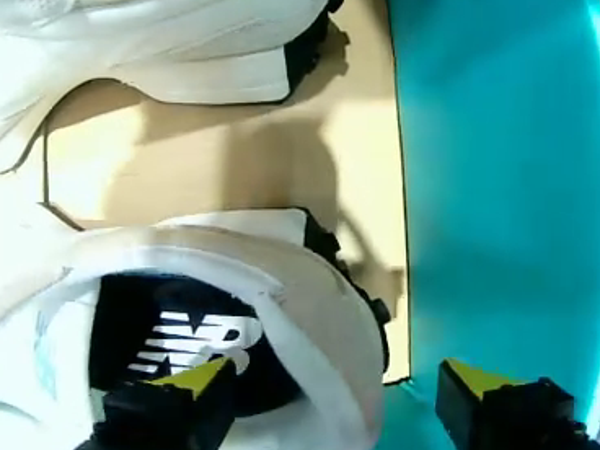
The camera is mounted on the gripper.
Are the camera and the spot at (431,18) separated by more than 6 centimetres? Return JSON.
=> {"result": true}
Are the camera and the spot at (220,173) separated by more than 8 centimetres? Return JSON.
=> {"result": true}
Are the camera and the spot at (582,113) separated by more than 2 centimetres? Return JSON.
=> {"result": true}
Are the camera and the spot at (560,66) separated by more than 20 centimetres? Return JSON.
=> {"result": false}
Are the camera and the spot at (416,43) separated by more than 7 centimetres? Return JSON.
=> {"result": true}
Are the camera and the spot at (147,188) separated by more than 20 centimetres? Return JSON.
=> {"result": false}
